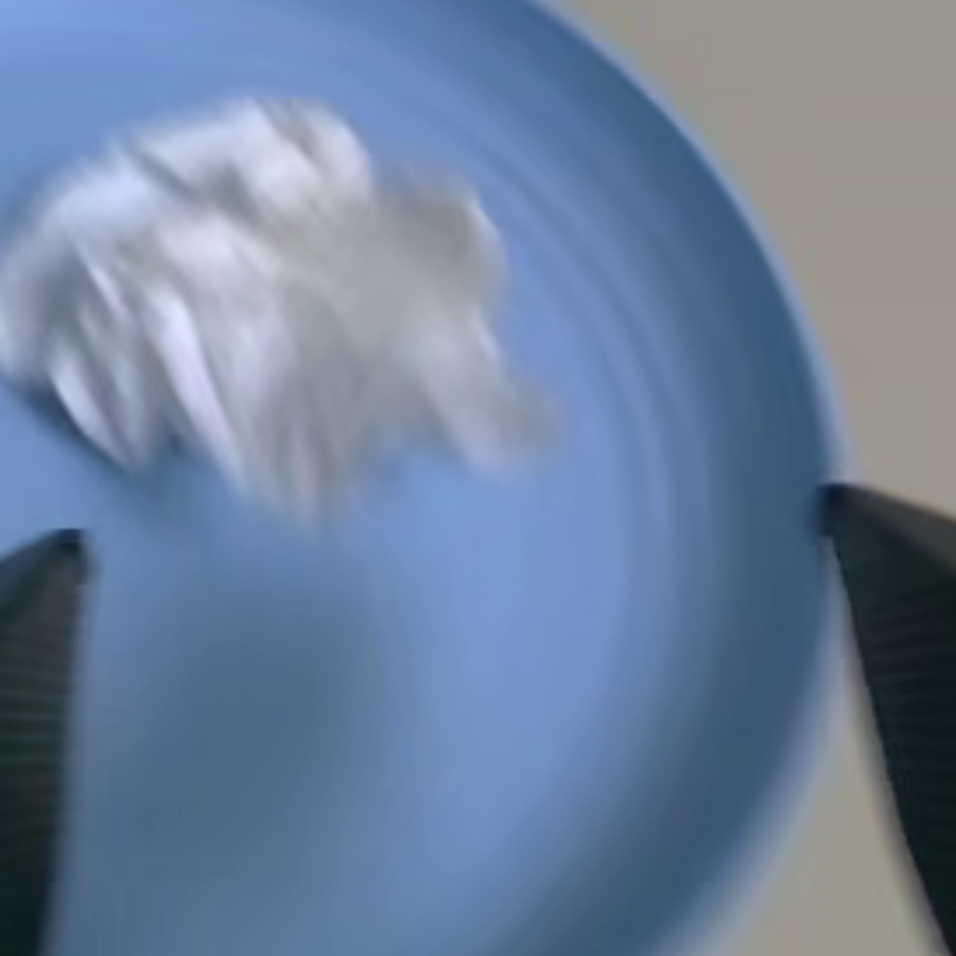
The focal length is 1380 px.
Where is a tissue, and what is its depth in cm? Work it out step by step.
Pixel: (232, 288)
Edge pixels: (10, 380), (499, 246)
Size in pixels = sqrt((499 - 10)^2 + (380 - 246)^2) = 507 px
Physical size: about 8.1 cm
Depth = focal length * physical size / size in pixels = 1380 * 8.1 / 507 = 22.0 cm
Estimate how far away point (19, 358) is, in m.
0.199
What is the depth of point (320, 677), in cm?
18.9
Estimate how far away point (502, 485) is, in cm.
20.8
